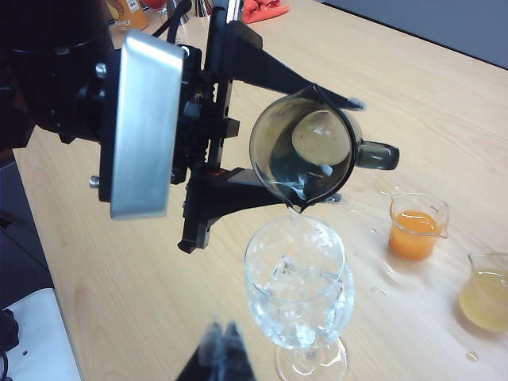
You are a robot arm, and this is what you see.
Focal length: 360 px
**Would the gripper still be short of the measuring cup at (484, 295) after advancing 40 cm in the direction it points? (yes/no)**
no

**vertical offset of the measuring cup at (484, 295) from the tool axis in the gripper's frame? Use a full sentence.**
The up/down offset of the measuring cup at (484, 295) from the tool axis, in the gripper frame, is 19.1 cm down.

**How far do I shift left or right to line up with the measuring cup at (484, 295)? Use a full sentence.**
The left/right gap between the gripper fingers and the measuring cup at (484, 295) measures 22.5 cm to the right.

